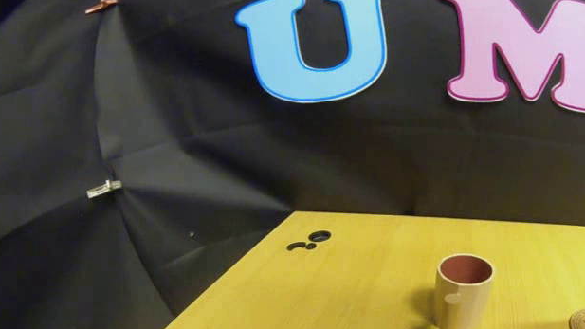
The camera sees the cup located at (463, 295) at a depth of 28 cm.
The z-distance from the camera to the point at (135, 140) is 72 cm.
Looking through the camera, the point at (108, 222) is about 66 cm away.
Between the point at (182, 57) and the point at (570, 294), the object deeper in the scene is the point at (182, 57).
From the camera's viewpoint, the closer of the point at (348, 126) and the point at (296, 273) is the point at (296, 273).
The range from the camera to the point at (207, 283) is 75 cm.
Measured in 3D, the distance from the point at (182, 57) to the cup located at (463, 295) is 79 cm.
